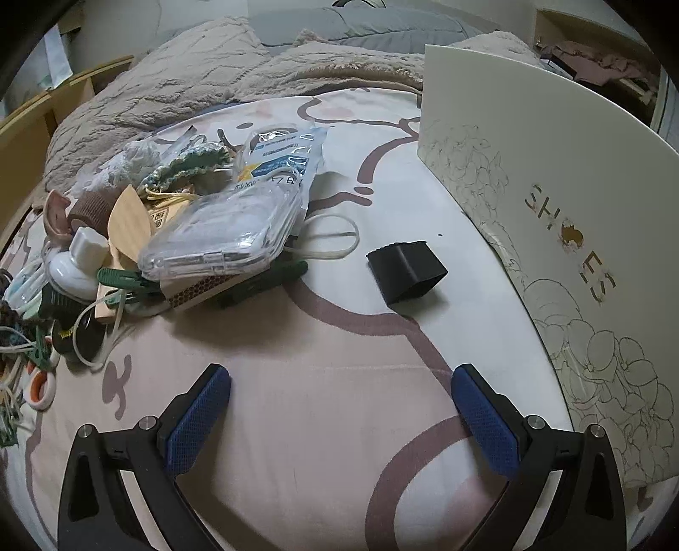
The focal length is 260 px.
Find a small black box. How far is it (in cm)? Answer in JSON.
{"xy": [408, 271], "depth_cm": 11.2}
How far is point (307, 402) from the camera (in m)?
0.099
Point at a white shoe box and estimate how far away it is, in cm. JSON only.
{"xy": [552, 221], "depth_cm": 8.8}
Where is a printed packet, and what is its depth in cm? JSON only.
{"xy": [280, 161], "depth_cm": 15.7}
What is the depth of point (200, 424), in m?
0.075
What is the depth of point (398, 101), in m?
0.305
